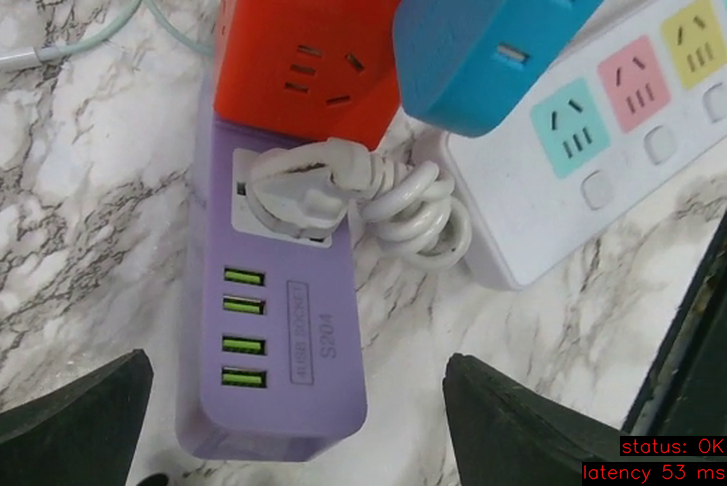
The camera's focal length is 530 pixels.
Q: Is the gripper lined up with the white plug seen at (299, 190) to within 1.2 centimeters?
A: No
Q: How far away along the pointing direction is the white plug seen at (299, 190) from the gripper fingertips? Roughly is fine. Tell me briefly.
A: Approximately 4 centimeters.
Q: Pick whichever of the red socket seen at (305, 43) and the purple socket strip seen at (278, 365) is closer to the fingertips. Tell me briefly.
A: the purple socket strip
